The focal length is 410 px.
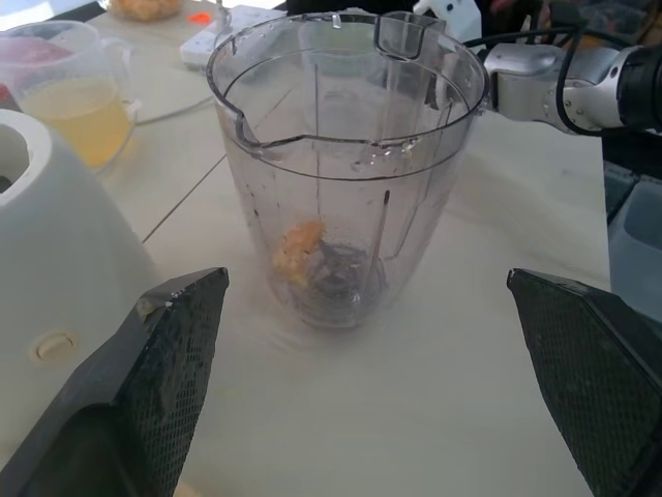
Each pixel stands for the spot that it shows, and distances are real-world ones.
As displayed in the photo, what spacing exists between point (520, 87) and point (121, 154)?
390 millimetres

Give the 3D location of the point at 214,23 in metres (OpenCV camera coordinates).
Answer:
(-0.168, -0.329, 0.584)

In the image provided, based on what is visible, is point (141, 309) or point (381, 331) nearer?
point (141, 309)

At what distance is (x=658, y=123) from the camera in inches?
11.24

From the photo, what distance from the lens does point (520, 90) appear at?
1.121ft

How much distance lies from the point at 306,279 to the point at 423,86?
127 mm

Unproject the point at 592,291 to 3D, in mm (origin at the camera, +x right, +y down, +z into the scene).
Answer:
(49, 8, 75)

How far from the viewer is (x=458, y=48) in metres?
0.199

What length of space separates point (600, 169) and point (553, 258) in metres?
0.162

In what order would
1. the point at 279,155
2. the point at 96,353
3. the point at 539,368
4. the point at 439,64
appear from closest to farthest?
the point at 96,353
the point at 539,368
the point at 279,155
the point at 439,64

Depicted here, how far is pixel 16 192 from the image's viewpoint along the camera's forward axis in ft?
0.556

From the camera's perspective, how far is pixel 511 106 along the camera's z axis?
36.0 centimetres

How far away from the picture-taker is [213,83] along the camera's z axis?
6.43 inches

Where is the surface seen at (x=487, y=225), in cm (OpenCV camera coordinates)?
(14.4, -2.3, 37.2)

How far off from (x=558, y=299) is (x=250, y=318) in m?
0.250

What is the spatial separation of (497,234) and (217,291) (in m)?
0.324

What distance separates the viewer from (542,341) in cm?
8.5

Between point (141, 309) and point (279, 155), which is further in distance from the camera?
point (279, 155)

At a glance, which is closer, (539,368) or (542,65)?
(539,368)

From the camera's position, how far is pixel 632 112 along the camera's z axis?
29.1 centimetres

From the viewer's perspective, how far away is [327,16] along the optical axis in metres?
0.225

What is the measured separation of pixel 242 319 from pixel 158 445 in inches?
9.61

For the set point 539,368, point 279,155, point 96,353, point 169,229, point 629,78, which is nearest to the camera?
point 96,353
